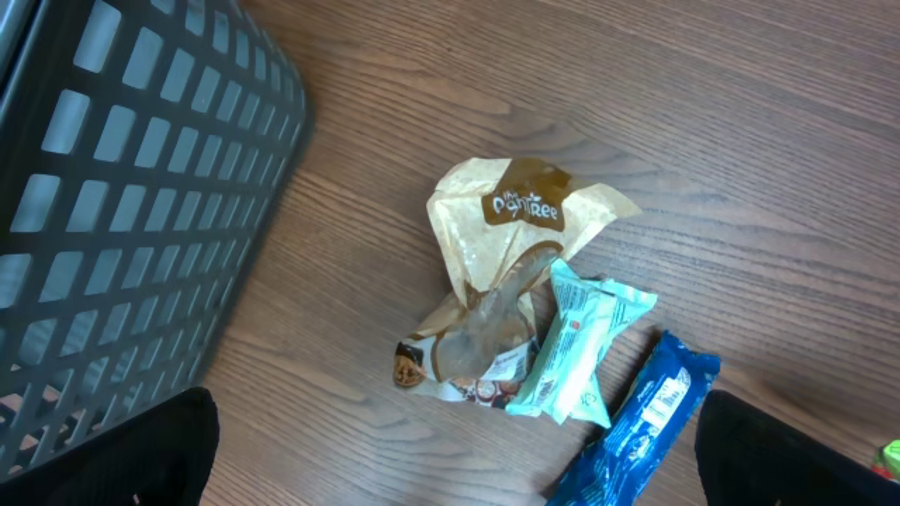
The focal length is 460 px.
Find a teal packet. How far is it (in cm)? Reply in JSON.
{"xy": [601, 304], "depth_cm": 33.4}
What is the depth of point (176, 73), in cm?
21.9
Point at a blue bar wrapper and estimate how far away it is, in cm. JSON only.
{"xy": [608, 477], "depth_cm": 33.9}
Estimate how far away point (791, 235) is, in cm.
35.1
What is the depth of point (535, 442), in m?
0.39
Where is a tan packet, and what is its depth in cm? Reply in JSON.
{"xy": [516, 215], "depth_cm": 31.2}
